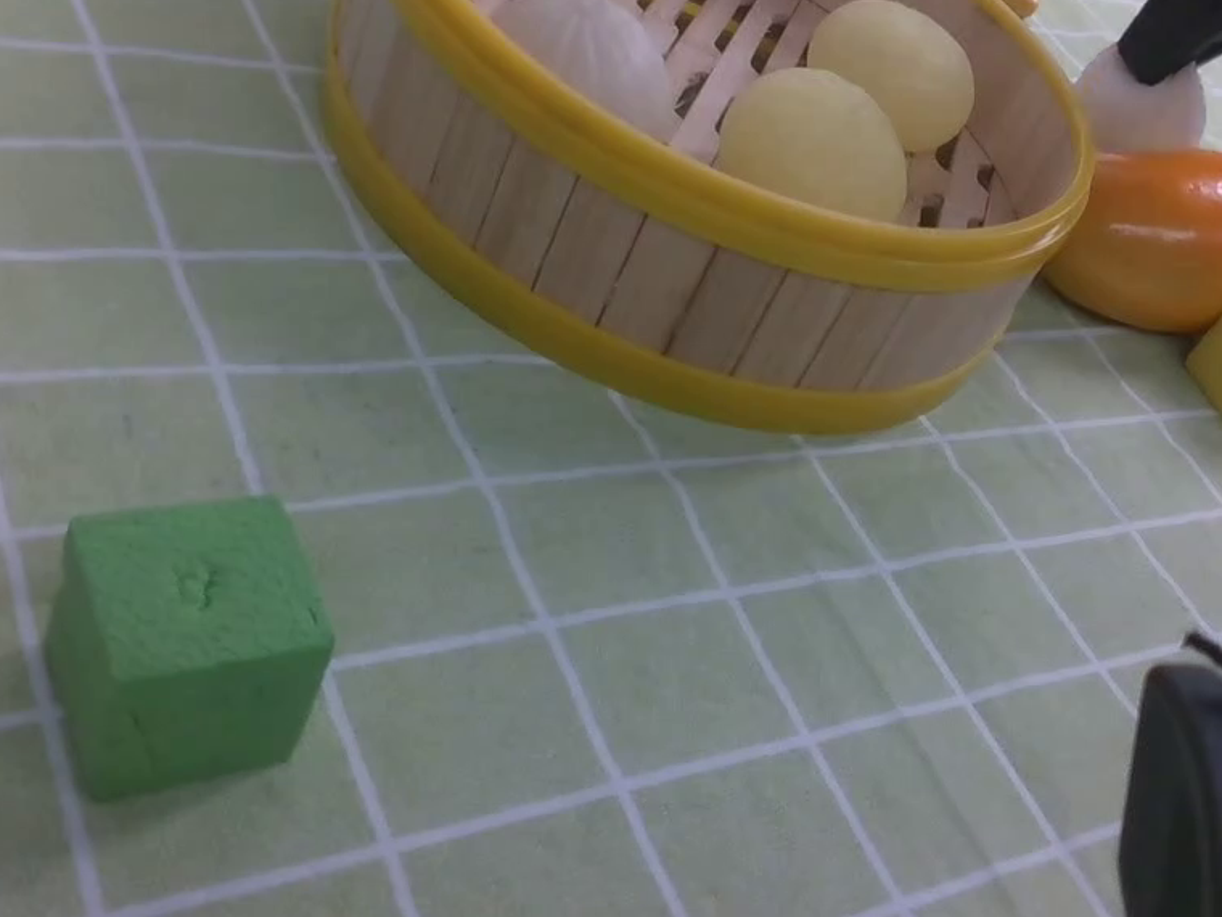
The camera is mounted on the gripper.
Which horizontal direction in the frame leads the yellow bun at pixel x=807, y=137 to the green cube at pixel x=192, y=628? Format: JSON
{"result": "left"}
Which side of the image would the green cube at pixel x=192, y=628 move toward on its way to the basket at pixel x=770, y=314, the left or the right? Format: JSON
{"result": "right"}
The yellow bun is the goal: which vertical direction on screen gets the basket at pixel x=770, y=314 there? Format: JSON
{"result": "up"}
Would a 1.3 in gap between the fingers be too small for the green cube at pixel x=192, y=628? Format: JSON
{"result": true}
To land on the green cube at pixel x=192, y=628, should the basket at pixel x=770, y=314 move up or down on screen? Format: JSON
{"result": "down"}
